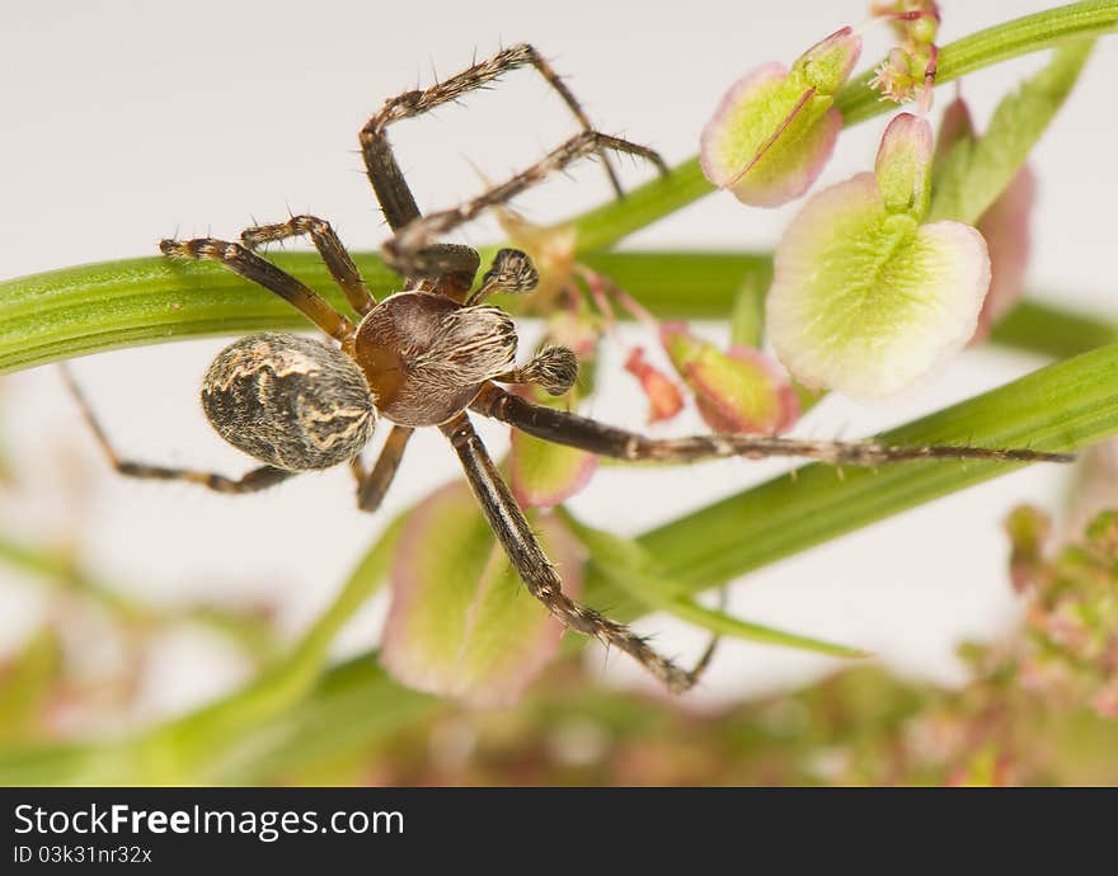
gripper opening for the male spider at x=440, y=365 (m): 0.01
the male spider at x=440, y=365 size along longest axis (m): 0.02
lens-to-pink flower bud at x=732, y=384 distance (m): 0.04
